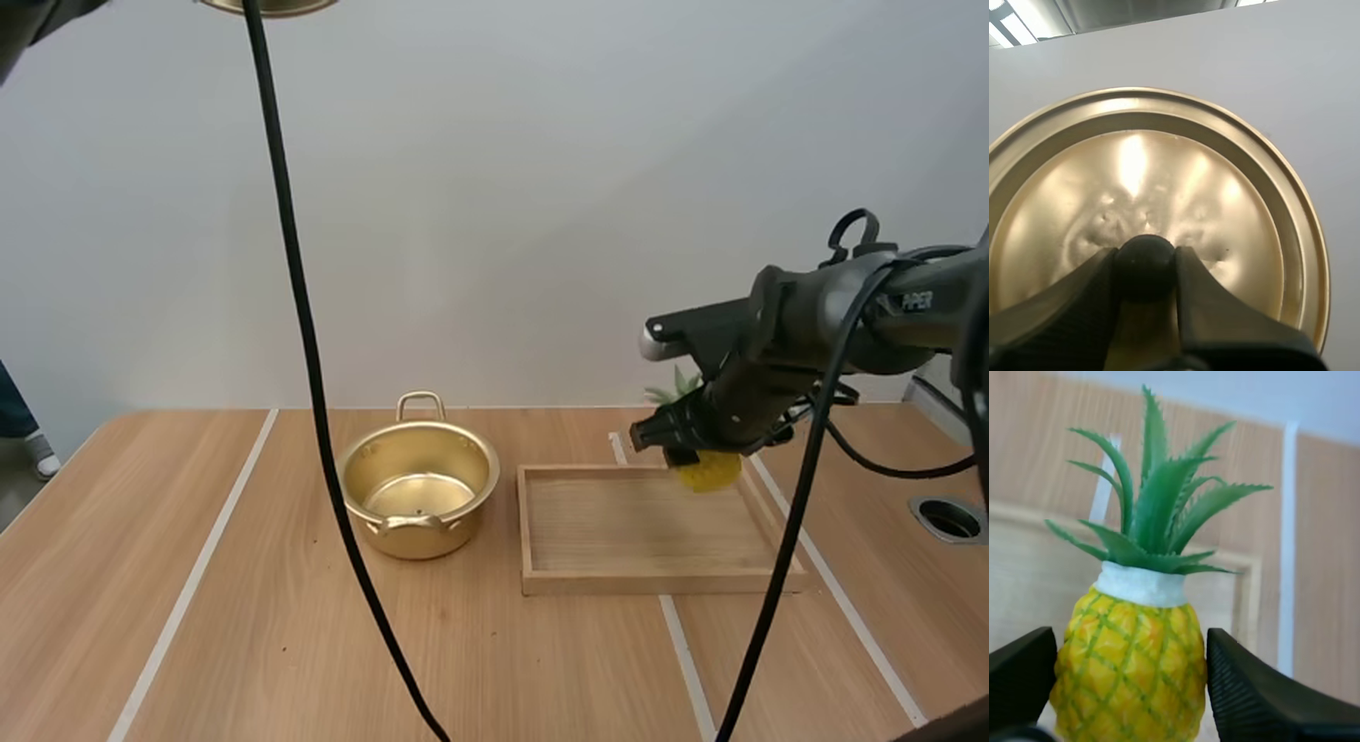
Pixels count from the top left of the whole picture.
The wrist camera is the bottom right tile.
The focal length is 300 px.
Query: what is distance between the pineapple at column 1133, row 672 and pixel column 996, row 559
(in inches)
Result: 6.6 in.
Query: Which one is farther, camera-wise: pixel column 1229, row 614 or pixel column 1088, row 656?
Result: Pixel column 1229, row 614.
Query: What is the direct line distance between pixel column 1134, row 566 and pixel column 1057, row 417, in inches?
Result: 8.7 in.
Query: How much is the distance from pixel column 1310, row 629 to pixel column 1264, row 414, in inches?
Result: 8.0 in.
Query: which one closer to camera, pixel column 996, row 559 or the pineapple at column 1133, row 672?
Result: The pineapple at column 1133, row 672.
Query: What's the distance to pixel column 1057, row 417 from the camera position, in inches?
Result: 10.3 in.
Query: How far into the scene is pixel column 1264, row 414, counting from the camera, in inches?
Result: 11.4 in.
